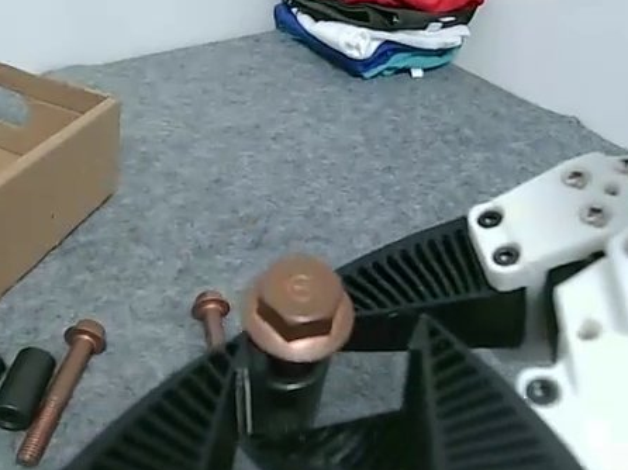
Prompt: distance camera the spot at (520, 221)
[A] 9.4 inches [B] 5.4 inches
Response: [B]

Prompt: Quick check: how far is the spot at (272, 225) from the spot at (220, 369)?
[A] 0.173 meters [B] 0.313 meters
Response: [B]

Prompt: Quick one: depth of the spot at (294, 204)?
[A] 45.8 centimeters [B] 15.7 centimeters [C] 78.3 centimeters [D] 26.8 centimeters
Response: [A]

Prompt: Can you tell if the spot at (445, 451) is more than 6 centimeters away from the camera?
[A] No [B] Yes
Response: [B]

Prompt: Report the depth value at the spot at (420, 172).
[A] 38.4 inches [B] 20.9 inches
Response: [B]

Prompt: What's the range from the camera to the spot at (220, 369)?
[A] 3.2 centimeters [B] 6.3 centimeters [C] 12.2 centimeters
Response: [C]

